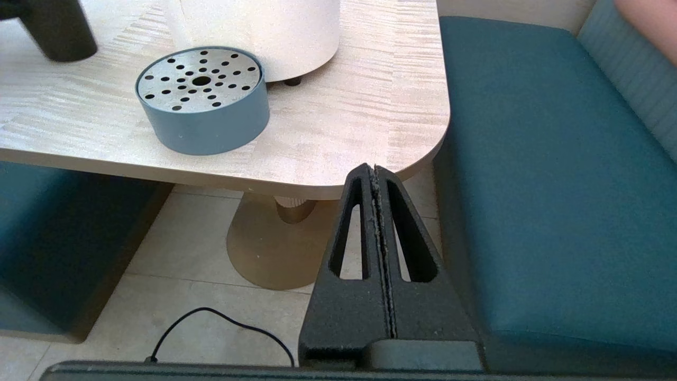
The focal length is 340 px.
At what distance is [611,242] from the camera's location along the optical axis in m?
0.64

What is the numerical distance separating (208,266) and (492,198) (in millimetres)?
827

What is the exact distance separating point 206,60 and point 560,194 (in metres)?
0.71

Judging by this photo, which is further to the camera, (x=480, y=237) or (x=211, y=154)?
(x=480, y=237)

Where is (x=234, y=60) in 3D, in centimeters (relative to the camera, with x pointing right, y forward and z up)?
(-11.1, 35.8, 13.8)

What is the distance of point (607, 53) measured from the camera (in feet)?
3.52

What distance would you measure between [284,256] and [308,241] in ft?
0.29

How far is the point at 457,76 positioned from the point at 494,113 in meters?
0.18

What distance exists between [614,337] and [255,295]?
0.83 meters

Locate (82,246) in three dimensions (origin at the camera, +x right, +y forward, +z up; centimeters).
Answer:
(-62.2, 81.6, -13.6)

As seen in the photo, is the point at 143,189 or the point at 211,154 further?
the point at 143,189

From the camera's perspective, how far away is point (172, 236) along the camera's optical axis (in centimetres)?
111.4

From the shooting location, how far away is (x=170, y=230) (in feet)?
3.70

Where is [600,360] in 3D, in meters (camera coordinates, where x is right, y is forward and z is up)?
(0.436, 0.562, -0.284)

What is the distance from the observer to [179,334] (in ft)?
3.02

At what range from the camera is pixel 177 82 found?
331mm

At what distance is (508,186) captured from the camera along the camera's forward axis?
0.72 meters

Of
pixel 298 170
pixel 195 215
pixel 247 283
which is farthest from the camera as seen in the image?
pixel 195 215

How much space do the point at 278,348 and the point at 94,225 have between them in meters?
0.56

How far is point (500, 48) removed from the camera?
3.684 feet

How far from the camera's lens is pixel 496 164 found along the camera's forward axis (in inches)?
30.15

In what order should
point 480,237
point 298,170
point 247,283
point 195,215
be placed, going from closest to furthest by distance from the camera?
1. point 298,170
2. point 480,237
3. point 247,283
4. point 195,215

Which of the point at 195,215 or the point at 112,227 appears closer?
the point at 112,227
